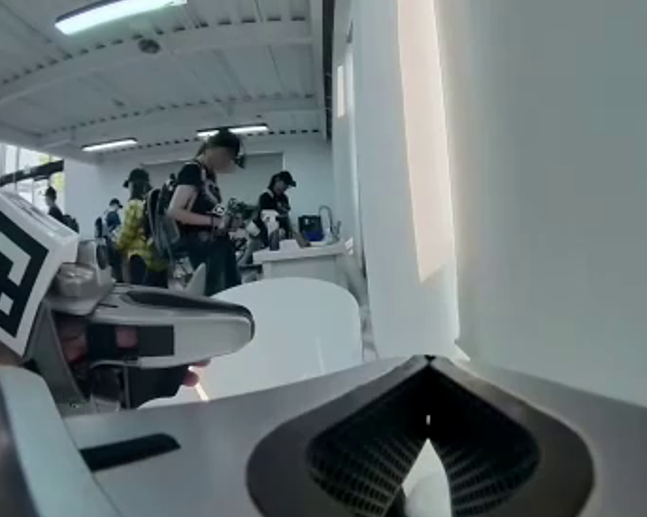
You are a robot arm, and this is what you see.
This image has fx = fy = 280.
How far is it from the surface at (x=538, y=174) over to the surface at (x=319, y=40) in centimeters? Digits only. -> 287.0
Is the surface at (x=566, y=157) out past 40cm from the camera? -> no
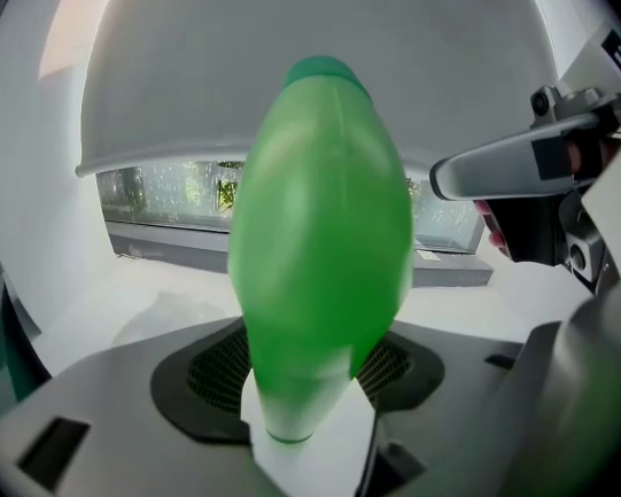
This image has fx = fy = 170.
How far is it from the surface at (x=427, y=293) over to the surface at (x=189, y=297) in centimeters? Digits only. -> 42.1
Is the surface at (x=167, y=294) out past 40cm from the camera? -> no
